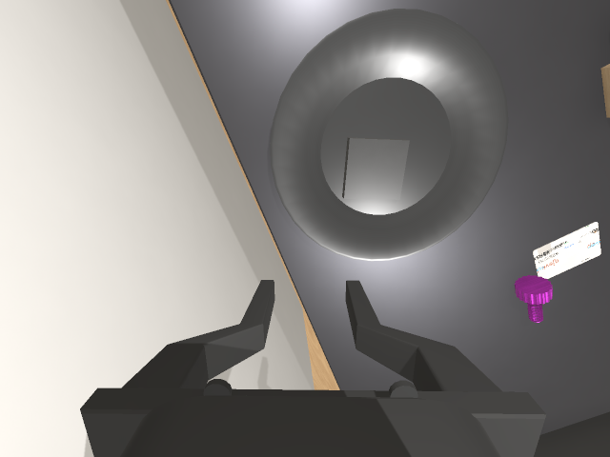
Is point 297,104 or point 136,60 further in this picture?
point 136,60

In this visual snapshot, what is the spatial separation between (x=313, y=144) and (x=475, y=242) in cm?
23.7

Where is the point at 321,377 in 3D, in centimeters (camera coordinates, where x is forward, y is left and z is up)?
(125.1, -7.0, -62.6)

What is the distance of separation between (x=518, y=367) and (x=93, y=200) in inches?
23.30

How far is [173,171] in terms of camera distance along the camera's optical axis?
40.2 centimetres

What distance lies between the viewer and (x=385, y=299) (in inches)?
15.26

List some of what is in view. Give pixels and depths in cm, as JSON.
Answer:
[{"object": "card", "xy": [567, 251], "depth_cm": 38.8}, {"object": "plate", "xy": [390, 98], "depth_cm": 29.5}, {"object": "bolt", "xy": [534, 294], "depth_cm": 36.5}, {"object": "tile", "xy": [375, 168], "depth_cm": 30.9}]

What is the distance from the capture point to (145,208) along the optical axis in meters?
0.298

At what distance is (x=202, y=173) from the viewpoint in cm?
52.2

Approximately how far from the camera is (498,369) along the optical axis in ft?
1.498

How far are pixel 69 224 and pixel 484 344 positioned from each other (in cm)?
51.0

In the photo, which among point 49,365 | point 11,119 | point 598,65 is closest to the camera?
point 49,365

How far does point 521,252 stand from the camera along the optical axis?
38.2 cm

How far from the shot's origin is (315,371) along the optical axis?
1.236 metres

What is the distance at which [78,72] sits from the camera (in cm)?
27.1

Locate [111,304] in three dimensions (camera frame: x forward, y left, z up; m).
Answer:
(0.210, 0.136, -0.053)

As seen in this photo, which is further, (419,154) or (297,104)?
(419,154)

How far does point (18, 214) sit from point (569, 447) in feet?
2.577
